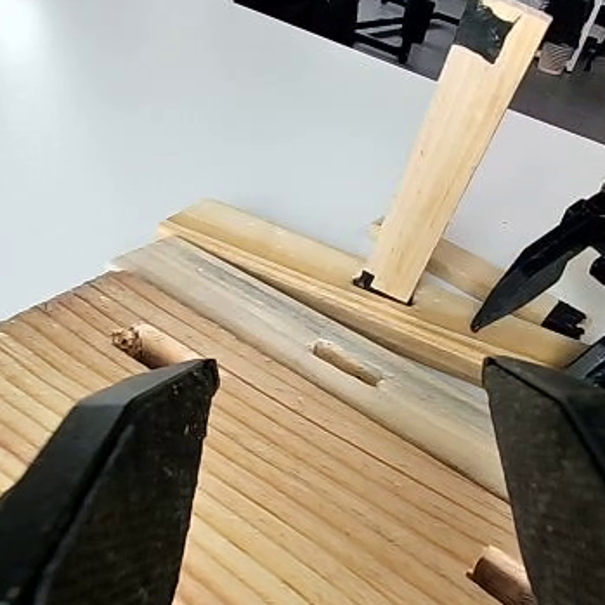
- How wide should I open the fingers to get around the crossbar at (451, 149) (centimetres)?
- It's about 2.7 centimetres across.
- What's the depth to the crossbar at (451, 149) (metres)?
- Looks like 0.205 metres.
